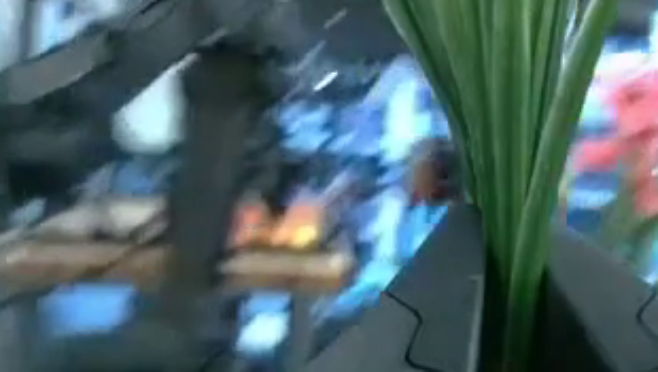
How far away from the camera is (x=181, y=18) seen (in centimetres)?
49.1

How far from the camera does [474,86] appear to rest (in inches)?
3.96

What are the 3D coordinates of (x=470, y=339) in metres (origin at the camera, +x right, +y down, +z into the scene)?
(0.013, 0.014, 0.065)

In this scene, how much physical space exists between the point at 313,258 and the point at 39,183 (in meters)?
1.28

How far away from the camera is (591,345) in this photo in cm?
6.6

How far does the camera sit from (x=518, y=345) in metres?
0.09

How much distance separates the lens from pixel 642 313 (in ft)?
0.22

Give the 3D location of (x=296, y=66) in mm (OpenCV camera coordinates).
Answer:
(-25, -100, 585)

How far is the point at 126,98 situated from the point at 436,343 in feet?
1.33

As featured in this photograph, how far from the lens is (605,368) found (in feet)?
0.21

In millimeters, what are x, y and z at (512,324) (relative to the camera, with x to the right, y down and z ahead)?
(25, 19, 92)

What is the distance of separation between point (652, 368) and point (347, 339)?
0.091ft

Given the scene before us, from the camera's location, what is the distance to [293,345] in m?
1.66

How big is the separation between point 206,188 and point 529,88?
1.583 feet

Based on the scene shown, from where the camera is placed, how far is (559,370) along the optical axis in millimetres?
78

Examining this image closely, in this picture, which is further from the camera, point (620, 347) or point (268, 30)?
point (268, 30)

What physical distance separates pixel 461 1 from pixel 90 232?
1654 mm

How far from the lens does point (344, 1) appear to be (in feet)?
14.26
